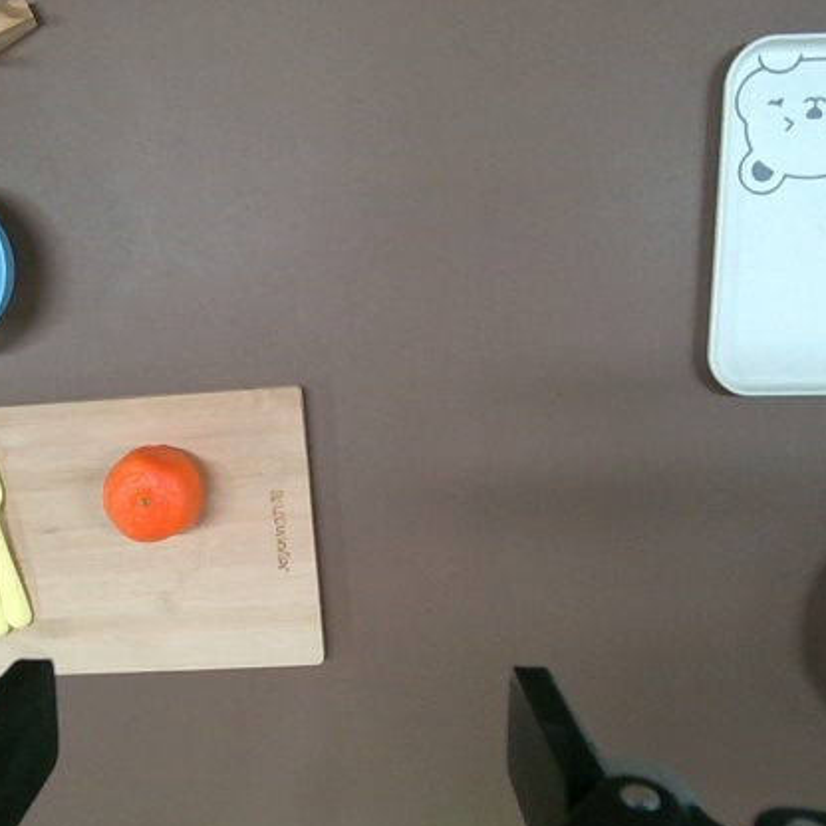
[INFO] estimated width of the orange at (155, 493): 0.075 m
